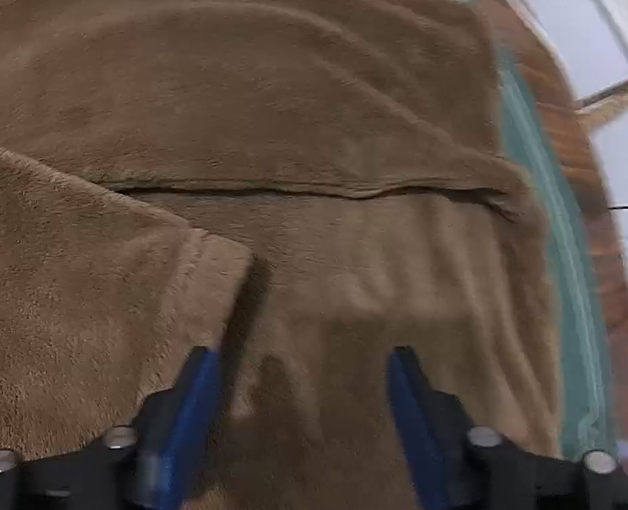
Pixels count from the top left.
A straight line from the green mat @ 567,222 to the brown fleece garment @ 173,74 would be 338mm long.
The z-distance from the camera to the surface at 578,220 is 340mm.
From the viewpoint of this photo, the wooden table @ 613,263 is 357mm away.
